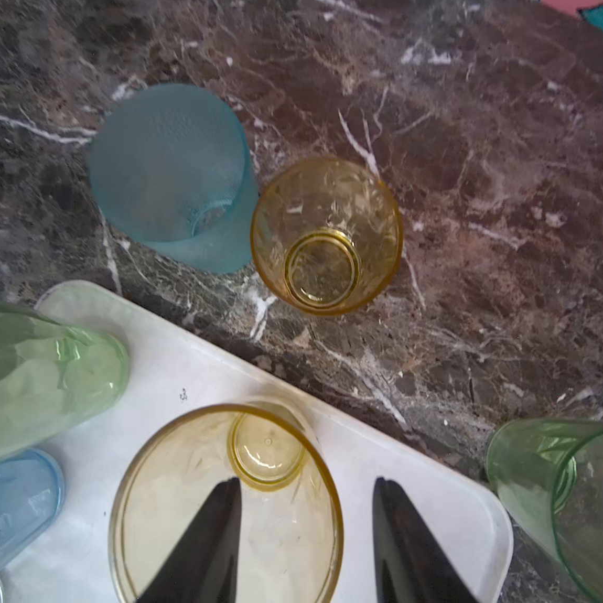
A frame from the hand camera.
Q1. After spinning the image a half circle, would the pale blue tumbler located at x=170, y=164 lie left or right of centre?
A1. Right.

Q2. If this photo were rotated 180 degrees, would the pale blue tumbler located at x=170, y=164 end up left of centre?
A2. No.

